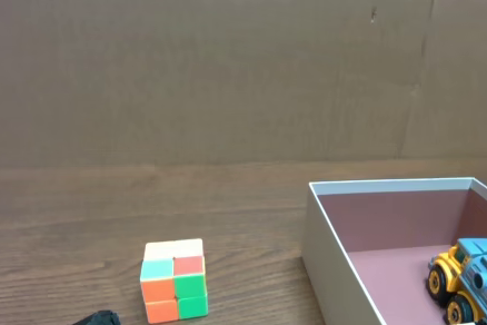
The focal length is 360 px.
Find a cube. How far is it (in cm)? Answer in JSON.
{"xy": [171, 279], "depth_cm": 28.4}
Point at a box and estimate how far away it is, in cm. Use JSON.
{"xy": [384, 223], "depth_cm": 40.3}
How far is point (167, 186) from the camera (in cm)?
52.1
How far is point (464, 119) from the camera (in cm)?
67.8
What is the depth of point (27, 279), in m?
0.34
